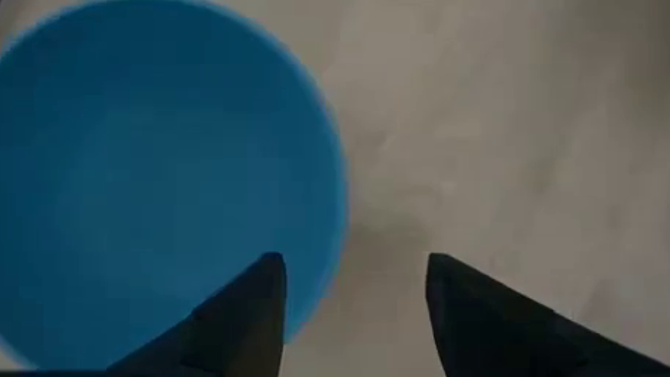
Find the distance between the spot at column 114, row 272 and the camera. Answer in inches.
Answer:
8.4 inches
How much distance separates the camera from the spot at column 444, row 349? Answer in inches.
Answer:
3.8 inches
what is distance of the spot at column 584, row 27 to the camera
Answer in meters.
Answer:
0.247 meters
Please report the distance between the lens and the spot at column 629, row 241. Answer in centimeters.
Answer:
24.4 centimeters
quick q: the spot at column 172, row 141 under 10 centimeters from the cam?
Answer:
No
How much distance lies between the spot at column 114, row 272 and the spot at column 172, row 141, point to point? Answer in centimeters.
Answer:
6.7 centimeters
